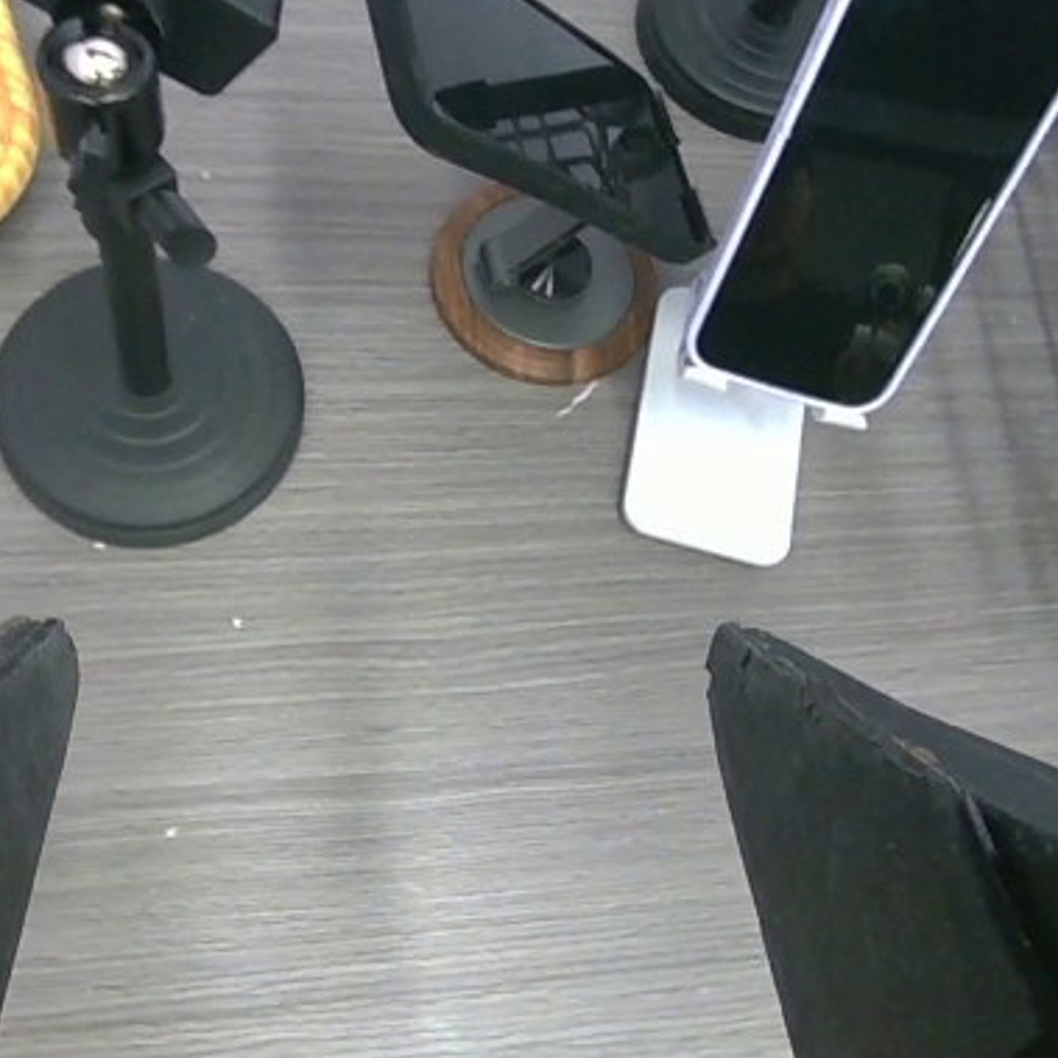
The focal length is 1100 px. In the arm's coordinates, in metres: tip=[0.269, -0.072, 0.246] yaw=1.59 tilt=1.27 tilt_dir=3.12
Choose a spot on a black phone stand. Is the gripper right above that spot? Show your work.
Black phone stand: at (149, 397)
Going straight down, the gripper lands at: (299, 826)
Gap right in the image: about -0.058 m
Gap up in the image: about 0.142 m
Image right, in the arm's axes = (cos(yaw), sin(yaw)) = (cos(1.59), sin(1.59)) = (-0.019, 1.000)
Image up, in the arm's axes = (-sin(yaw), cos(yaw)) = (-1.000, -0.019)
Move = gap right * image right + gap up * image up = -0.058 * (-0.019, 1.000) + 0.142 * (-1.000, -0.019) = (-0.141, -0.061) m
New position = tip + move = (0.269, -0.072) + (-0.141, -0.061) = (0.128, -0.133) m
Length of the move = sqrt((-0.141)^2 + (-0.061)^2) = 0.154 m
Lined up (within 0.02 m)? 0.154 >= 0.02, so no
